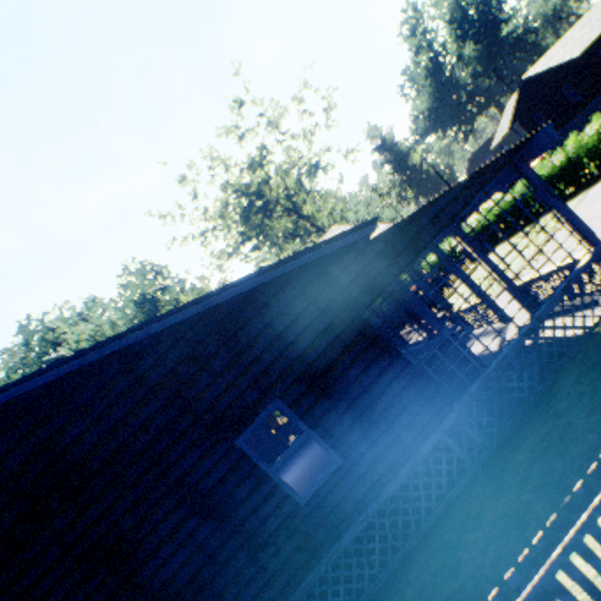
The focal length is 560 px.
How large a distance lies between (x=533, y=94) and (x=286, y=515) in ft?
166

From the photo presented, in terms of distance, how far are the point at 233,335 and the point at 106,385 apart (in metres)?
2.17

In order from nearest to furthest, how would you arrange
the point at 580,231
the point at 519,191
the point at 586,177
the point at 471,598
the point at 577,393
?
the point at 471,598
the point at 577,393
the point at 580,231
the point at 586,177
the point at 519,191

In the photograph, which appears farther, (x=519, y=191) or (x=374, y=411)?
(x=519, y=191)

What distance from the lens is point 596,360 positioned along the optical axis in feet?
30.4

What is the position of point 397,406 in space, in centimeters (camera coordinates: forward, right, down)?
(984, 176, 191)

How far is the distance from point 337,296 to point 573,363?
4.60m

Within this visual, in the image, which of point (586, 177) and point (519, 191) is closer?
point (586, 177)

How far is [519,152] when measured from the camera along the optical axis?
35.5ft

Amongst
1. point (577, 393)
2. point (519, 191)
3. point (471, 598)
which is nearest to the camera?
point (471, 598)

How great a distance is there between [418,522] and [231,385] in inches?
171

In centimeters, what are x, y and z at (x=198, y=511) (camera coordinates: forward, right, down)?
(933, -165, 352)

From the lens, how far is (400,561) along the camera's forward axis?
30.9 ft

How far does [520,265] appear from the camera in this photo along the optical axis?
854 inches

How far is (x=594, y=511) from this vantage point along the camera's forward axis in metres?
4.39

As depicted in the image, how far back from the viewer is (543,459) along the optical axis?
8.08 metres

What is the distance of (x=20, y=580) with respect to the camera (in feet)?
29.6

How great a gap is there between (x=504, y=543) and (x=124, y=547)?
5961 mm

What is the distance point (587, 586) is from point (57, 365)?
7772 mm

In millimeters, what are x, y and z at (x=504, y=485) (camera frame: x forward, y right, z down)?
(8448, 3270, 2964)

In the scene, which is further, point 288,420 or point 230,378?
point 288,420

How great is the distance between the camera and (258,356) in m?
9.83

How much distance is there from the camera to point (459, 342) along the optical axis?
35.0ft
